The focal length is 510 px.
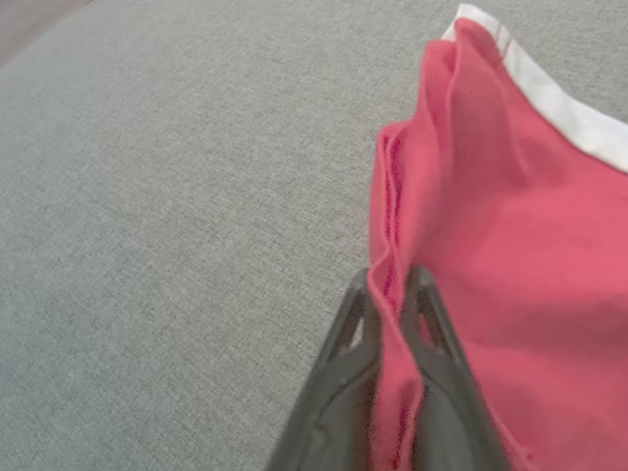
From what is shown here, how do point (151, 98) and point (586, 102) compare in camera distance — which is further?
point (151, 98)

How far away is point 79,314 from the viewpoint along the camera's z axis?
9.81 inches

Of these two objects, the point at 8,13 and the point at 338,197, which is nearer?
the point at 338,197

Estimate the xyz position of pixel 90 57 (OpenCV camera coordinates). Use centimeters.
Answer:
(-16.2, -13.0, 39.7)

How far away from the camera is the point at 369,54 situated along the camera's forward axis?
0.894 feet

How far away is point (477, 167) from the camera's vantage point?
14.5cm

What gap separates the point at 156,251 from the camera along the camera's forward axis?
248 millimetres

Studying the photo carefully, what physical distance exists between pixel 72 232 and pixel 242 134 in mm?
102

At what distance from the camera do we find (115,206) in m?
0.279

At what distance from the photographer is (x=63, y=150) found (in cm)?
32.9

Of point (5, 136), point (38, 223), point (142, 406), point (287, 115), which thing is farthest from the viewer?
point (5, 136)

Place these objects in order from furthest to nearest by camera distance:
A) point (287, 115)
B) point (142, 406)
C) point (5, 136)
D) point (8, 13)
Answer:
point (8, 13)
point (5, 136)
point (287, 115)
point (142, 406)

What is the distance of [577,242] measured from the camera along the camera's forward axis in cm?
13.3

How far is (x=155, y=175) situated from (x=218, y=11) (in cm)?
15.1

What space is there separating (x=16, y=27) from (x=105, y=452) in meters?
1.687

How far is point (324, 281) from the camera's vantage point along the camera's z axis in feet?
0.659

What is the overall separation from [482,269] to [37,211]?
0.262 meters

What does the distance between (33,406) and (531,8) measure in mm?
304

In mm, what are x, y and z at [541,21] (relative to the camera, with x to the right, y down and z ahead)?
(114, -108, 243)

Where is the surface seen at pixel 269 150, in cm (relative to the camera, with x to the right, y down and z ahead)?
(-2.1, -4.1, 25.5)

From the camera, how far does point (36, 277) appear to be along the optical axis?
0.906 ft

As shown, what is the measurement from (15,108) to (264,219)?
262 mm

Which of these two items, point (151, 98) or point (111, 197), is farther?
point (151, 98)
